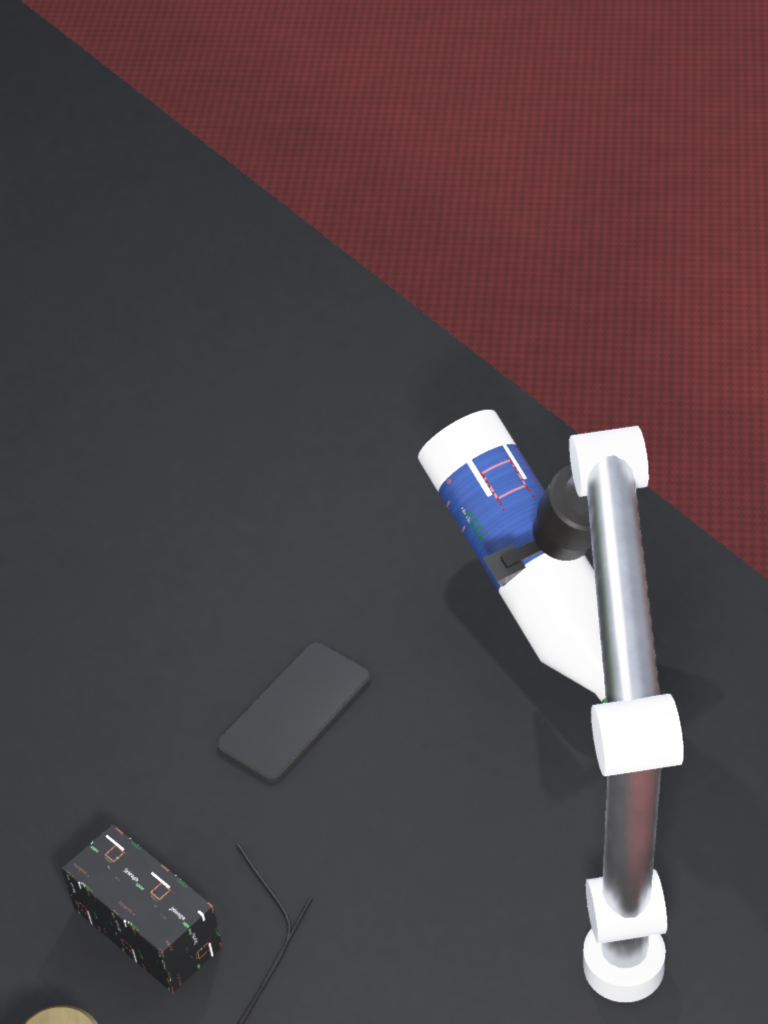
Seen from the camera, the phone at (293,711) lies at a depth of 2.08 m.
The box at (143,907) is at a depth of 1.88 m.
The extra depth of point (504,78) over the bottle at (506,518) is 1.93 m.
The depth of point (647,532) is 2.22 m.
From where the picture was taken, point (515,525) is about 2.03 m away.
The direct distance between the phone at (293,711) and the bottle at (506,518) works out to 0.28 m.
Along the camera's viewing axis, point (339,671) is 2.11 m out.
